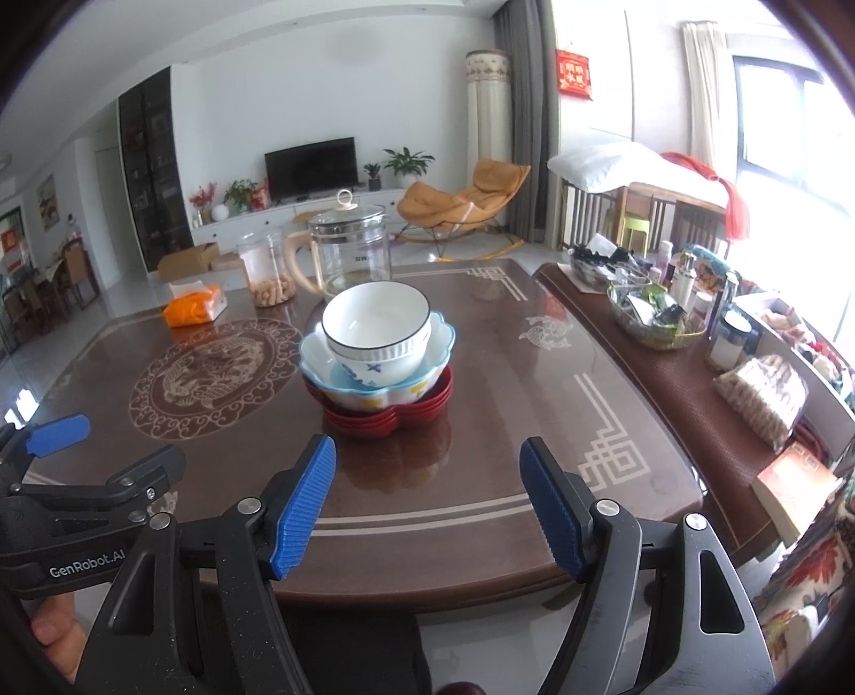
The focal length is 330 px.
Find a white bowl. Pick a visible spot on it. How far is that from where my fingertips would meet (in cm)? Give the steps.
Where the fingertips would meet: at (425, 444), depth ≈ 12.9 cm
White bowl: at (377, 326), depth ≈ 35.3 cm
Ahead = object depth - fingertip depth = 35.3 - 12.9 = 22.4 cm
Right of the fingertips ≈ -5.0 cm
Down from the fingertips ≈ -6.5 cm
Straight-line distance = √(ahead² + right² + down²) = √(22.4² + (-5.0)² + (-6.5)²) = 23.9 cm
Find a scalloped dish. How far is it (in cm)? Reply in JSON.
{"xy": [316, 358], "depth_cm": 35.2}
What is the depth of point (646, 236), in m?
1.735
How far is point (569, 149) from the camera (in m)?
1.900
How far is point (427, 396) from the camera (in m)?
0.352
